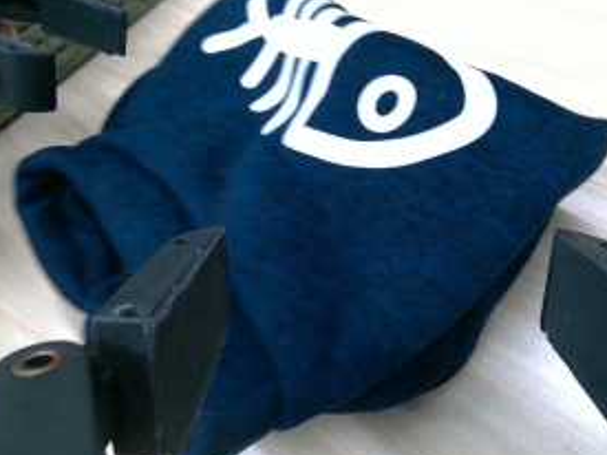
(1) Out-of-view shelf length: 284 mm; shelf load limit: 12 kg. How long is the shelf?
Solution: The shelf is 284 mm long.
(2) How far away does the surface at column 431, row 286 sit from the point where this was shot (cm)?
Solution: 13.3
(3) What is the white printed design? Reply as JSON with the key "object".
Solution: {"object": "fish skeleton"}
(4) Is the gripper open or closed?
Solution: The gripper is open.
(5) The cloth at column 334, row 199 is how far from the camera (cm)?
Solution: 15.5
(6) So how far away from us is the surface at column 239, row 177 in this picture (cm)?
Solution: 16.7
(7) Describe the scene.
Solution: A piece of dark blue fabric with a white print lies loosely folded on a pale, wood-look surface. Black gripper parts show at the left and right edges of the view. Something dark green is partly visible in the top left corner.
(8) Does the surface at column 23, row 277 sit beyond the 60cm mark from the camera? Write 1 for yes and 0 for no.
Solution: 0
